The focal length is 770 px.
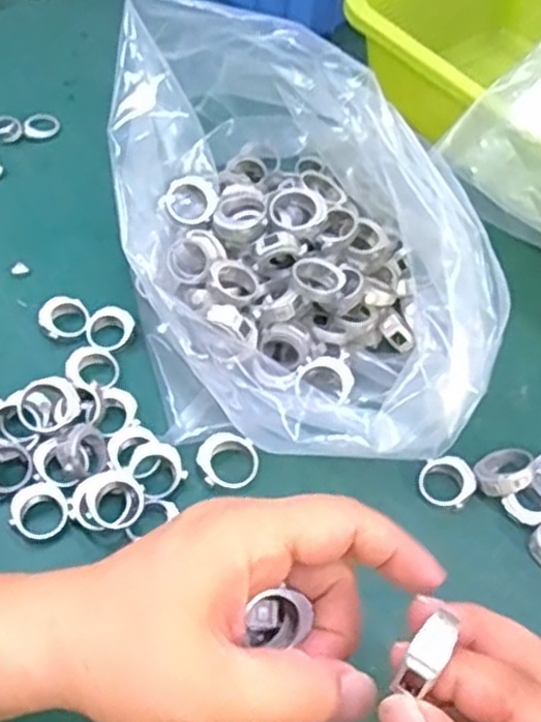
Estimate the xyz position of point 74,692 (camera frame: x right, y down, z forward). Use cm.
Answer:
(-5.7, 9.6, 22.0)

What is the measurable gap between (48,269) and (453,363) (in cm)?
24.2

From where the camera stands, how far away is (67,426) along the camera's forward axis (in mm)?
364

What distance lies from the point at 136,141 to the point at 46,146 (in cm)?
14.5

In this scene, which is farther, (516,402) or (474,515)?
(516,402)

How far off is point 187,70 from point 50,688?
316 millimetres

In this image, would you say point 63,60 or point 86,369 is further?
point 63,60

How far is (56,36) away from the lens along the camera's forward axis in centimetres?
57.7

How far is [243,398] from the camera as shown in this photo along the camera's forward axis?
14.28 inches

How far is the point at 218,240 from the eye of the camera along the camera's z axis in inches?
15.50

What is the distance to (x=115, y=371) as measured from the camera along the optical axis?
15.80 inches

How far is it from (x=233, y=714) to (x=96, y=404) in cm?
19.9

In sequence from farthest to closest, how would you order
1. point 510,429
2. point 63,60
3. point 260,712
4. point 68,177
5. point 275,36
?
point 63,60 → point 68,177 → point 510,429 → point 275,36 → point 260,712

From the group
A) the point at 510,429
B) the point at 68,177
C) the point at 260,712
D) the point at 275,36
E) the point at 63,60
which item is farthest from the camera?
the point at 63,60

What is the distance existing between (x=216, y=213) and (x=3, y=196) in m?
0.17

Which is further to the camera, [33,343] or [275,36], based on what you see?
[33,343]

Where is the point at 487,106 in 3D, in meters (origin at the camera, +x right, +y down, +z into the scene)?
(0.120, -0.140, 0.434)

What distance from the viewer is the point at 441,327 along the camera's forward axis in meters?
0.33

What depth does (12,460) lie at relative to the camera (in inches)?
14.36

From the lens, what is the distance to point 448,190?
33.8cm

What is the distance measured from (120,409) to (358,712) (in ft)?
0.67

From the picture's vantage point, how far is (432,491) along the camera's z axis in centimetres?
36.8

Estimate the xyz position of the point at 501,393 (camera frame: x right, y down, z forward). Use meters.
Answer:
(0.122, 0.017, 0.409)
